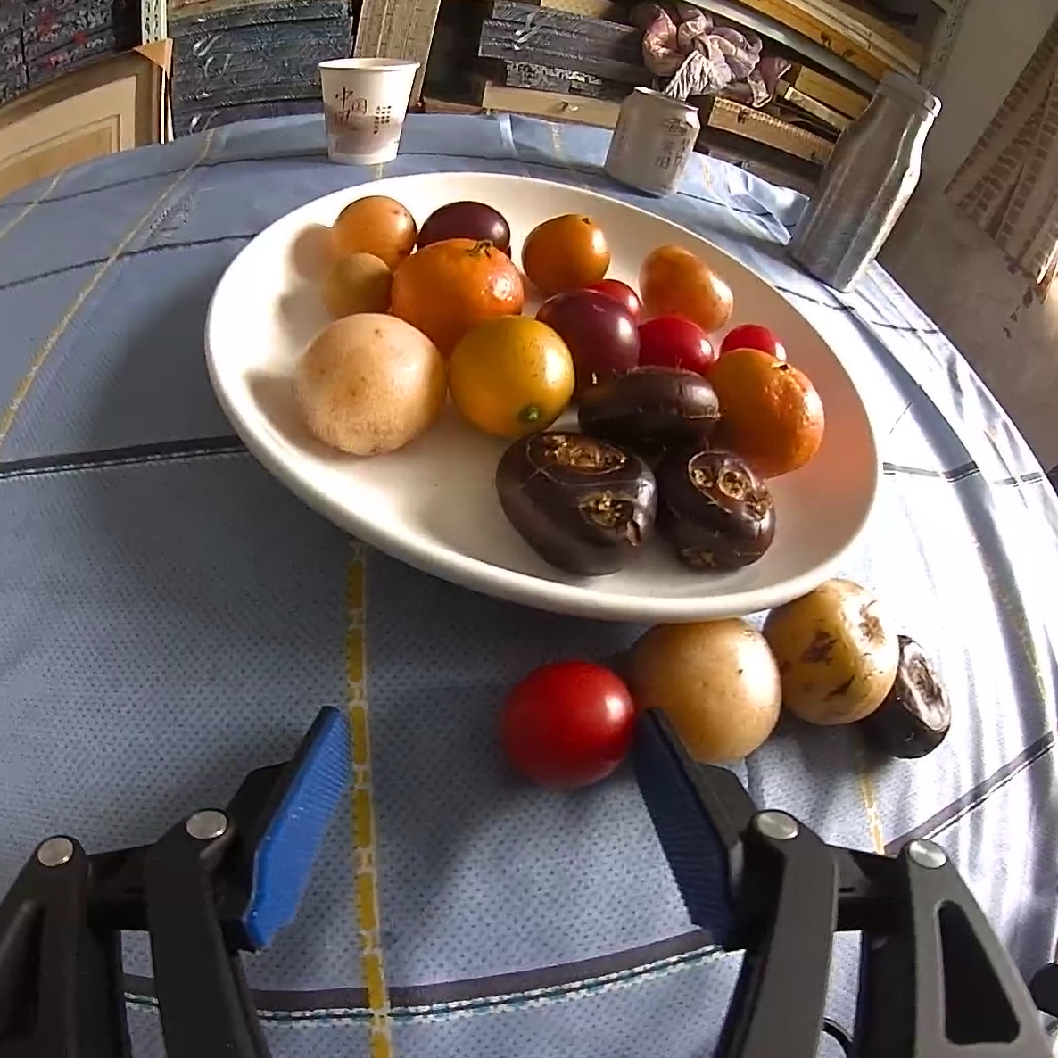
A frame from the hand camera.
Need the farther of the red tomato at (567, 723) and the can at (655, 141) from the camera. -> the can
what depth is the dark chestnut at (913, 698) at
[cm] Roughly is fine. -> It's roughly 13 centimetres from the lens.
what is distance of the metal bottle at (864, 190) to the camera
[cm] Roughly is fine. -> About 27 centimetres.
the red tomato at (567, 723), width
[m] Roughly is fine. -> My estimate is 0.03 metres.
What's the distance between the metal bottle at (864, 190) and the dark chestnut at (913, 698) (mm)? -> roughly 395 millimetres
